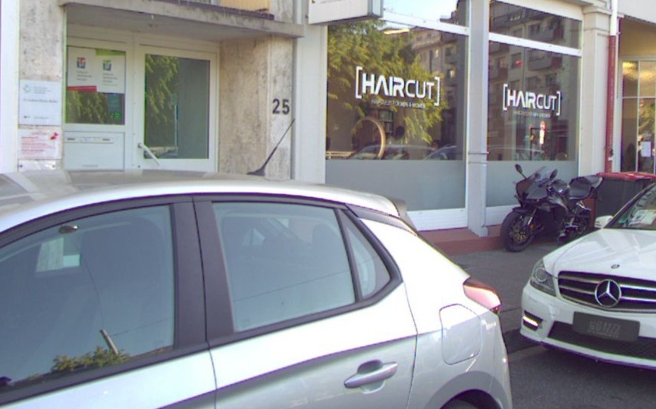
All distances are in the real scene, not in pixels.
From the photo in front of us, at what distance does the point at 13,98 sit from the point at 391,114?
429 inches

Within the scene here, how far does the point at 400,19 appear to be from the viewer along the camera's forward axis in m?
9.02

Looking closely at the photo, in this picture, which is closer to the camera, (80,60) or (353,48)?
(80,60)

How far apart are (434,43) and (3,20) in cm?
595

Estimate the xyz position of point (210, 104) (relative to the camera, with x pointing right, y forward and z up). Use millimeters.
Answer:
(-1281, 8101, 1055)

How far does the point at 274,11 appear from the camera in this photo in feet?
24.0

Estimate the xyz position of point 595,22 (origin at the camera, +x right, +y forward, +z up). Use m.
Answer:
(4.26, 11.99, 2.81)

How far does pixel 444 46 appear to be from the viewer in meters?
10.2

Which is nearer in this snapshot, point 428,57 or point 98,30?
point 98,30

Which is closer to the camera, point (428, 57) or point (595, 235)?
point (595, 235)

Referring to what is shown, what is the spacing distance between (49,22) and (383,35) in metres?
10.8

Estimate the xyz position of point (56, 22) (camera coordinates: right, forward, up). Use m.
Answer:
(-2.57, 6.96, 1.66)

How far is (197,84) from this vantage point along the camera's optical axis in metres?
8.55

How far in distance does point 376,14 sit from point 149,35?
108 inches

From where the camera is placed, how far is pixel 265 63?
7665 millimetres

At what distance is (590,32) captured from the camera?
12.1m

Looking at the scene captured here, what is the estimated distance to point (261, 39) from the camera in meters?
7.69

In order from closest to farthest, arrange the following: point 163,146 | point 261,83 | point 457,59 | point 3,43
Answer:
point 3,43, point 261,83, point 163,146, point 457,59

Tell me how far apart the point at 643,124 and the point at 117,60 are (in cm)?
1396

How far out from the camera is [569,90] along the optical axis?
12101 millimetres

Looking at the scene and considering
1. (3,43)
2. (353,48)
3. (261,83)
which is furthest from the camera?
(353,48)

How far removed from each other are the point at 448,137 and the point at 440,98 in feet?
1.88

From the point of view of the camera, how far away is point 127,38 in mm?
7461
